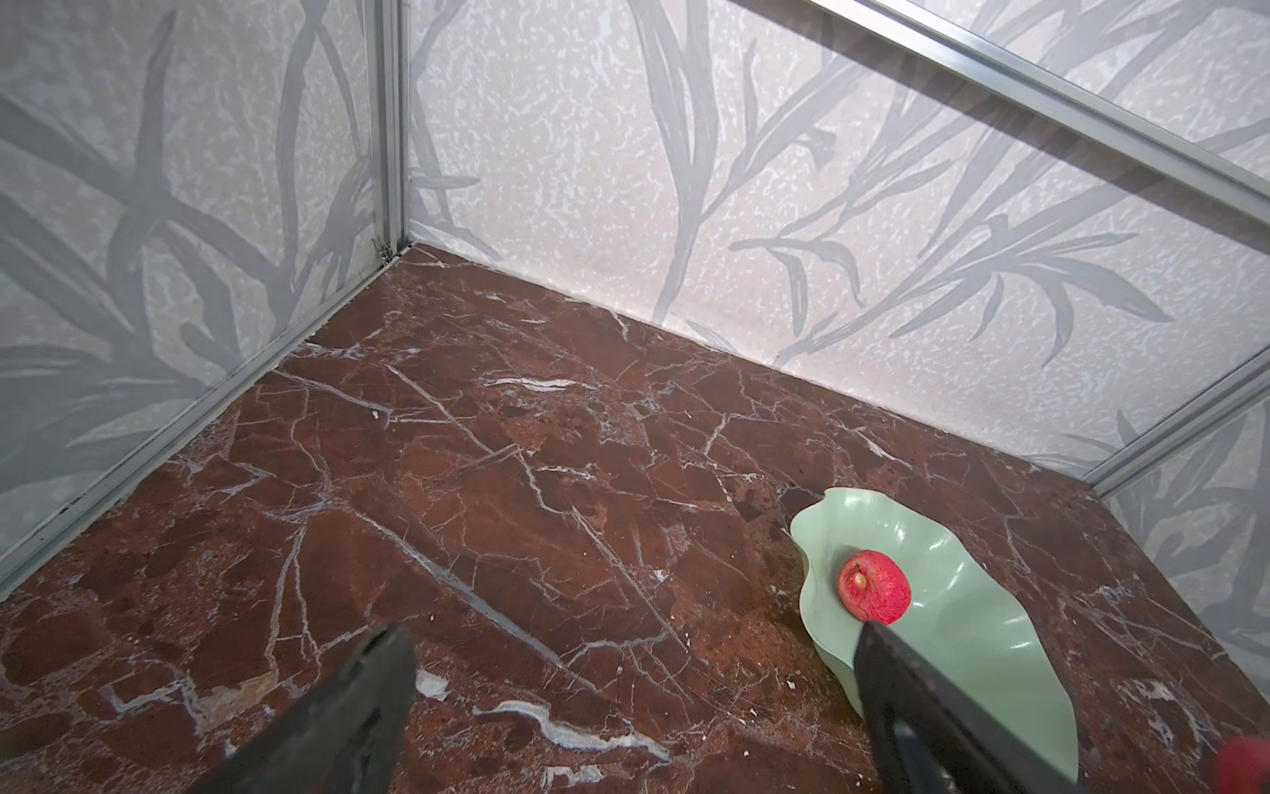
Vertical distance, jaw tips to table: 23.2 centimeters
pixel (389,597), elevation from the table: 0.0 centimeters
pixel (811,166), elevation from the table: 24.1 centimeters
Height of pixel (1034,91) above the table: 37.7 centimeters
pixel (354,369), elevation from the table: 0.0 centimeters
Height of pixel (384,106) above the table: 14.0 centimeters
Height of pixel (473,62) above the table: 20.8 centimeters
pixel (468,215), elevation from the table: 3.9 centimeters
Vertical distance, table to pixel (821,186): 22.6 centimeters
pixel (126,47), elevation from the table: 20.1 centimeters
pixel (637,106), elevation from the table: 22.9 centimeters
